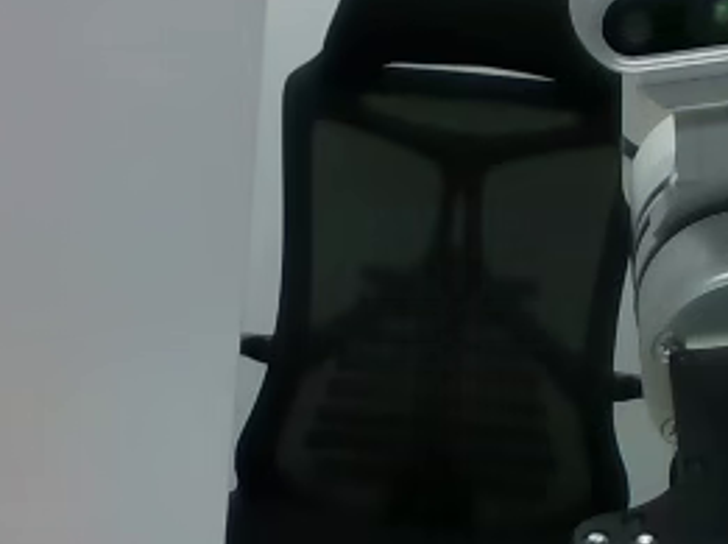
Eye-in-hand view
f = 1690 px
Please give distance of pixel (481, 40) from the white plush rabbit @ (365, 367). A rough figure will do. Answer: I can't spot any white plush rabbit.
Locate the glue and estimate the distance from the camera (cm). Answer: The camera can't see the glue from here.
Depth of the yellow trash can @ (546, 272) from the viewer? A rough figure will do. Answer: I'd need a view that shows the yellow trash can, and this one doesn't.
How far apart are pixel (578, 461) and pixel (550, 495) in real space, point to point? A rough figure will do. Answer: approx. 6 cm
